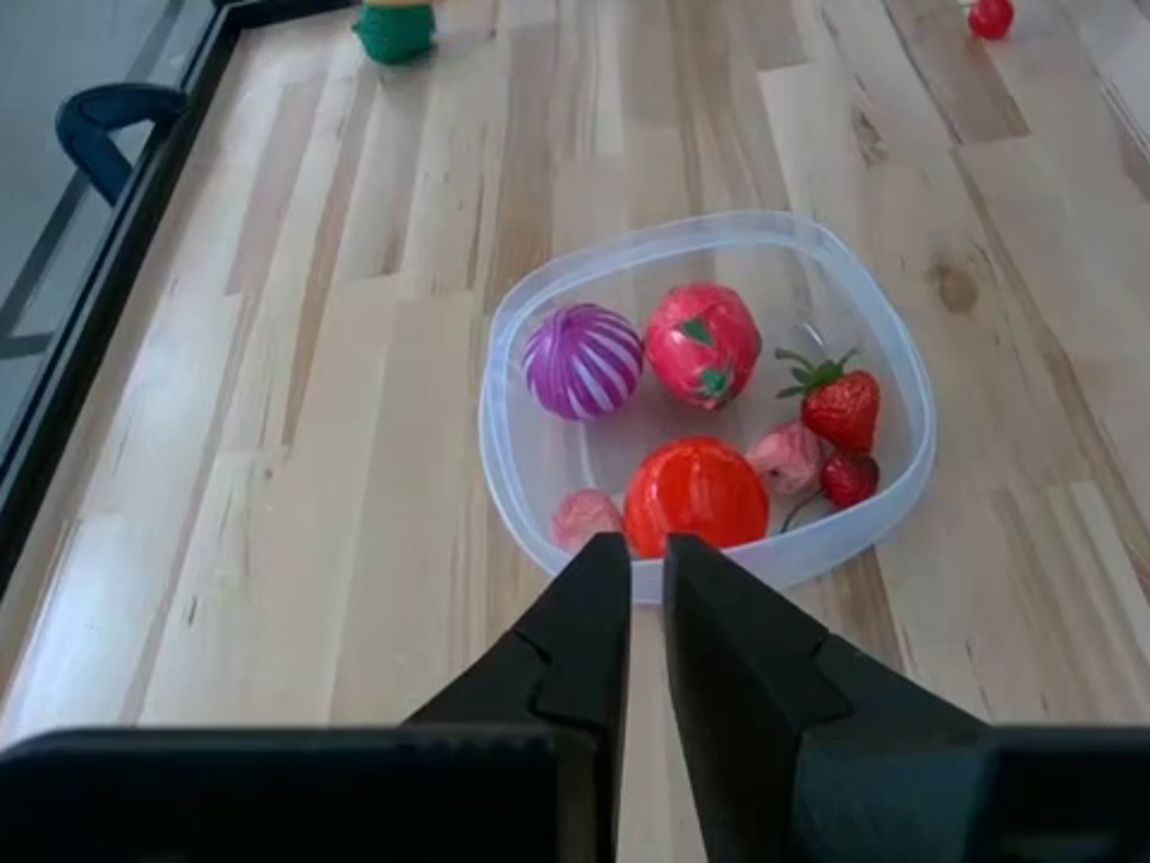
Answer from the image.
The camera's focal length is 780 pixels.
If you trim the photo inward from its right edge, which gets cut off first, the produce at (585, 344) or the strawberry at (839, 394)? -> The strawberry
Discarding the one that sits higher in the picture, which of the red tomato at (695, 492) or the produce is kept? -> The red tomato
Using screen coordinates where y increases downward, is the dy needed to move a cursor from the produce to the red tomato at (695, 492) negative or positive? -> Positive
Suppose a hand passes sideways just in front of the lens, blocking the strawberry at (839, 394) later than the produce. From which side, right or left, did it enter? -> Left
